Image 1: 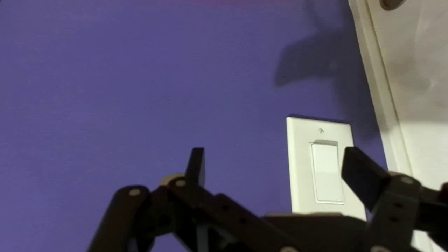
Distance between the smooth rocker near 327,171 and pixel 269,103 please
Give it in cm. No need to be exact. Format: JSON {"answer_cm": 10}
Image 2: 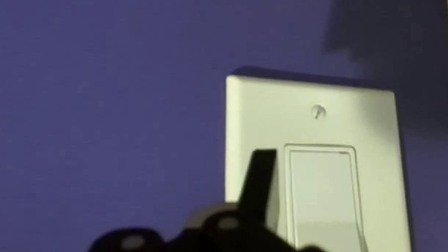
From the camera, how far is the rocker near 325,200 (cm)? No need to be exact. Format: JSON {"answer_cm": 22}
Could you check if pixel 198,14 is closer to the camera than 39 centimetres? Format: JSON {"answer": true}
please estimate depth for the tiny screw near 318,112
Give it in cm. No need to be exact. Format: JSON {"answer_cm": 23}
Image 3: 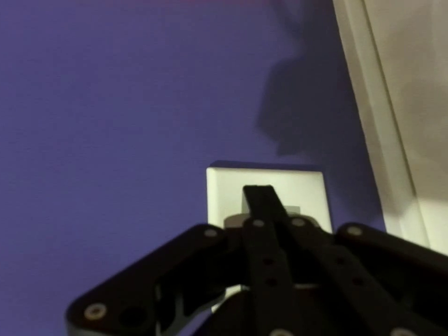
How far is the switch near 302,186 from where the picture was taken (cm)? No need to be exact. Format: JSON {"answer_cm": 23}
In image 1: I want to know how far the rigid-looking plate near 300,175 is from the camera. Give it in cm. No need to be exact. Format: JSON {"answer_cm": 27}
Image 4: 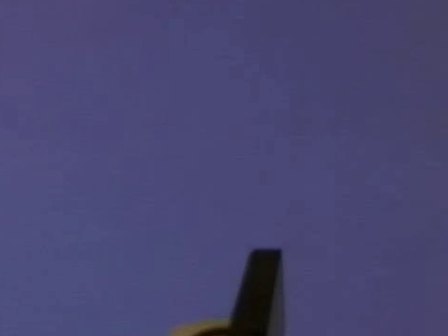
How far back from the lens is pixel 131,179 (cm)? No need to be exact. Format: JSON {"answer_cm": 31}
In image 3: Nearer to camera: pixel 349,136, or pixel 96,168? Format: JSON {"answer": "pixel 96,168"}
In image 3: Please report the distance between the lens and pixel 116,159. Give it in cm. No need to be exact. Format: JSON {"answer_cm": 20}
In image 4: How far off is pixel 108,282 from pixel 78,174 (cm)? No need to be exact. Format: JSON {"answer_cm": 5}
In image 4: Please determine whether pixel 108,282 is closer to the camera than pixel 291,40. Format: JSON {"answer": true}
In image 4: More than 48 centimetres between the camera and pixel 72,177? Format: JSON {"answer": false}
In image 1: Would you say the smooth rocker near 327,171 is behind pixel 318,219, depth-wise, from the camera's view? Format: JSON {"answer": true}
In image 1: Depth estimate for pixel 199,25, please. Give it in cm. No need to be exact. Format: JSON {"answer_cm": 32}
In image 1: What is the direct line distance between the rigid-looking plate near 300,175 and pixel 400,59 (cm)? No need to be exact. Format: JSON {"answer_cm": 19}
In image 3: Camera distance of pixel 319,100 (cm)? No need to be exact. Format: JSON {"answer_cm": 25}
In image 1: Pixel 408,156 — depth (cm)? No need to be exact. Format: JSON {"answer_cm": 29}
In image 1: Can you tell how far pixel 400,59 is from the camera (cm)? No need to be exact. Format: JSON {"answer_cm": 30}
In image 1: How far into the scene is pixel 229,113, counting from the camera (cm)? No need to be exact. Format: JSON {"answer_cm": 28}
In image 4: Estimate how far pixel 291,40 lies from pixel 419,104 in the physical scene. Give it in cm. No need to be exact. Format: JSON {"answer_cm": 7}
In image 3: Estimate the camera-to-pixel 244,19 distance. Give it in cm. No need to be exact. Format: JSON {"answer_cm": 26}
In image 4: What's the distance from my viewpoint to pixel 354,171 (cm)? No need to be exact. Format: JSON {"answer_cm": 32}
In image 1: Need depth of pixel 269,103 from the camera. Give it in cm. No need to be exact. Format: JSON {"answer_cm": 30}
